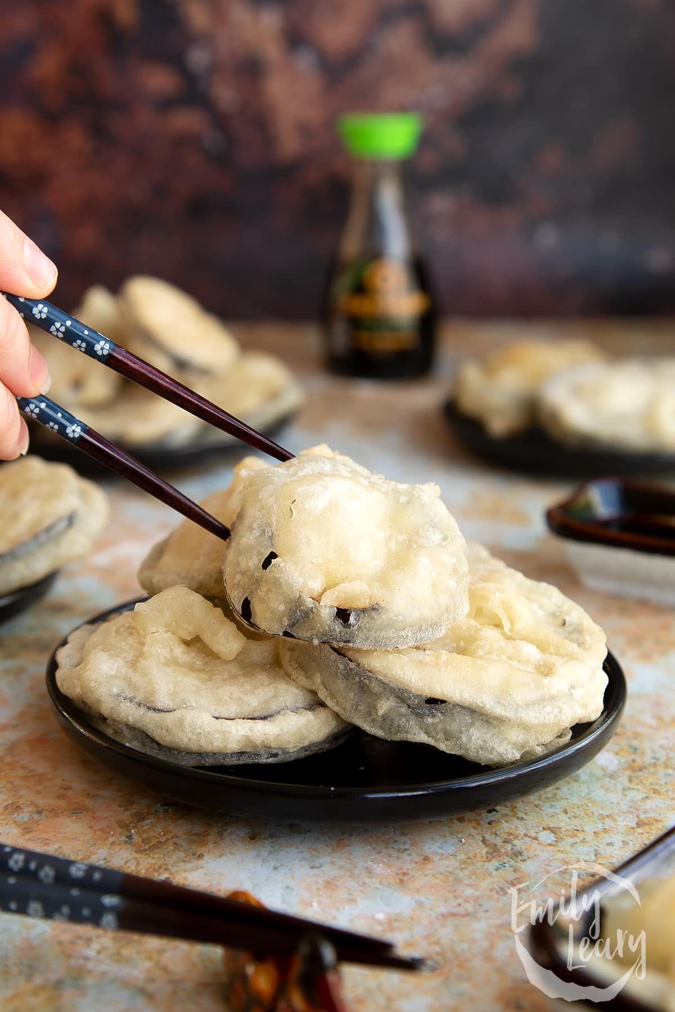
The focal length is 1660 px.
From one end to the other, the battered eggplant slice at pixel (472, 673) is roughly 3in.
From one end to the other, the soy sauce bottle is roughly 6in.
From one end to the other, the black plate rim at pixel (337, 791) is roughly 6in.
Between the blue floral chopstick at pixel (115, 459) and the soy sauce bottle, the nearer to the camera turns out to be the blue floral chopstick.
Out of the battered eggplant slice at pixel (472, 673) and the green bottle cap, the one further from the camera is the green bottle cap.
